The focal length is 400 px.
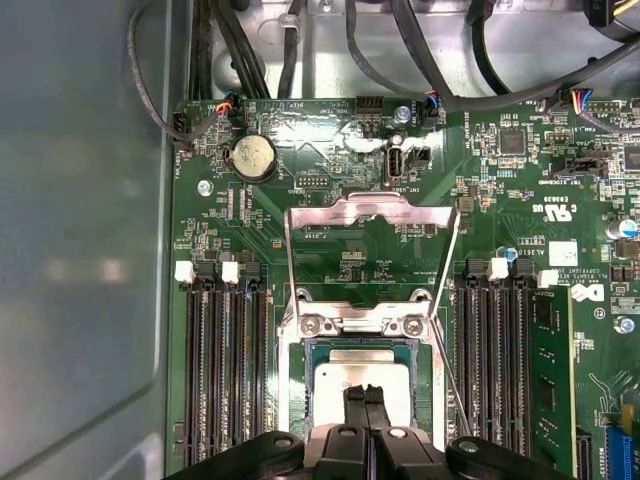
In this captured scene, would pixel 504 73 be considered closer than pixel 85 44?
No

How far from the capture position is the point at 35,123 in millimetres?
105

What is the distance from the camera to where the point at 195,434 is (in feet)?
0.593

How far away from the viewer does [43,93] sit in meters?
0.108

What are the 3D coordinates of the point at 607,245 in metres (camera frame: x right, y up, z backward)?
(0.135, 0.001, -0.183)

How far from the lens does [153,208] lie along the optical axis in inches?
6.96

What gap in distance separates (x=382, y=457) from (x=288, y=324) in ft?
0.281

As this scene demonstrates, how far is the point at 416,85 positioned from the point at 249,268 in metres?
0.128

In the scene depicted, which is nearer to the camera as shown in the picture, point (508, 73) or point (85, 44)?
point (85, 44)

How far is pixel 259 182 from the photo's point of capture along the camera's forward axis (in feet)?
0.623

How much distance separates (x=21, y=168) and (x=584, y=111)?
207 mm

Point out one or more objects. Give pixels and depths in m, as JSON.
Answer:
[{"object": "cpu cover", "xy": [372, 212], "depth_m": 0.138}]

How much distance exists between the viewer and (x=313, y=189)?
18.9 centimetres

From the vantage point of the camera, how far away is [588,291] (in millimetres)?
182

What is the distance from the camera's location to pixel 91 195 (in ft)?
0.430

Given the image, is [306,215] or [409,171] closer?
[306,215]

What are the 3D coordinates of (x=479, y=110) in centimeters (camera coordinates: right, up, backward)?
(7.7, 6.6, -18.9)

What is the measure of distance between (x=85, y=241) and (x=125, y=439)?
3.19 inches
